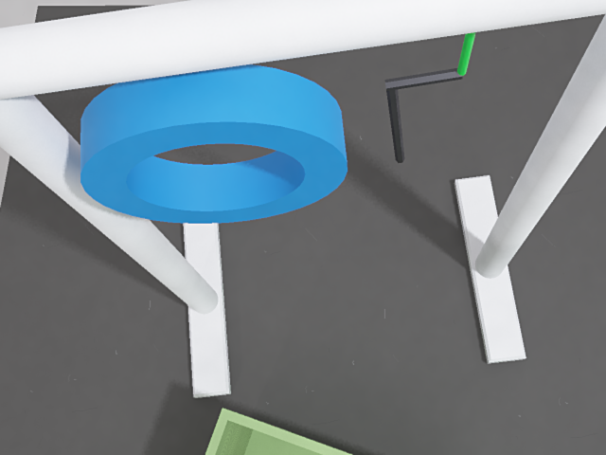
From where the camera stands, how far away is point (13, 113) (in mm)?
272

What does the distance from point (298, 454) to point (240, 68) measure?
1.322 ft

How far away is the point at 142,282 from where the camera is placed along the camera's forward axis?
0.65 meters

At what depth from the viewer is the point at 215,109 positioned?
0.861ft

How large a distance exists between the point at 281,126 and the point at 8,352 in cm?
47.3

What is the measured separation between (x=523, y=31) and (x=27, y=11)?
125.6 centimetres

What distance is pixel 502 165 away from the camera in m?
0.65

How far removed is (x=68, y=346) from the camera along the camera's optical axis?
2.094 feet

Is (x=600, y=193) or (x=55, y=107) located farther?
(x=55, y=107)

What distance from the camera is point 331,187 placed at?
0.33 m

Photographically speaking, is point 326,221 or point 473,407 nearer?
point 473,407

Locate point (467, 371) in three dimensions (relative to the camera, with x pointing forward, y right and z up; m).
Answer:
(0.602, 0.135, -0.118)

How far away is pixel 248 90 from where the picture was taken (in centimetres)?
26.8

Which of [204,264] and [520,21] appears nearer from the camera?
[520,21]

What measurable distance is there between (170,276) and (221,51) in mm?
281

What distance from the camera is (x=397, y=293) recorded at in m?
0.63

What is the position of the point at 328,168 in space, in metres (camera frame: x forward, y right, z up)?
(0.311, 0.011, 0.025)
